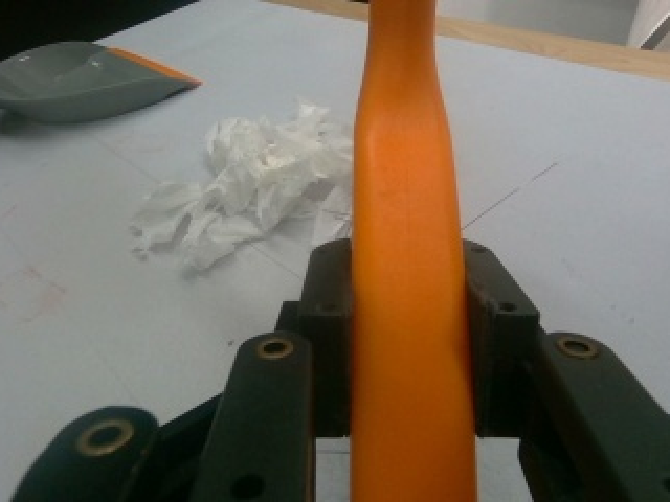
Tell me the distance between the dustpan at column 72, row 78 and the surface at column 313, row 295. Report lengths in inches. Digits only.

18.7

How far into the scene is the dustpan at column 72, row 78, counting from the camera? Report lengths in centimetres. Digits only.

44.9

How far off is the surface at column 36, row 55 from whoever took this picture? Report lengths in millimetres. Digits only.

452

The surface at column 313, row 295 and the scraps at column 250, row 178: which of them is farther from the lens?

scraps at column 250, row 178

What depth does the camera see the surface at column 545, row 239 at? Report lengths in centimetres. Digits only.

23.1

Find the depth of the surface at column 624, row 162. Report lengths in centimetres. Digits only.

26.5

